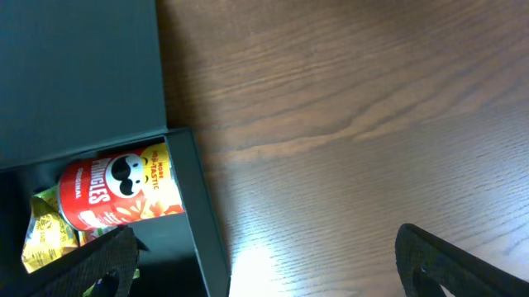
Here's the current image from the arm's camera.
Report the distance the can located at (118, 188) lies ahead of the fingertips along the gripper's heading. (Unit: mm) Approx. 113 millimetres.
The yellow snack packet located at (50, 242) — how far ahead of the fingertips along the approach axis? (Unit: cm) Approx. 12.1 centimetres.
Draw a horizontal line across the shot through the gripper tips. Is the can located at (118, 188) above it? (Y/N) Y.
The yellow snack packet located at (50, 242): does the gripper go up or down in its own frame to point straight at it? Down.
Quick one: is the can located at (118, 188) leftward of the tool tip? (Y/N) Y.
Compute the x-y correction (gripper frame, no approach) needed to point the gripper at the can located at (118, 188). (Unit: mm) Left 119 millimetres; down 51 millimetres.
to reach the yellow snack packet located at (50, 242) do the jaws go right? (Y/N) N.
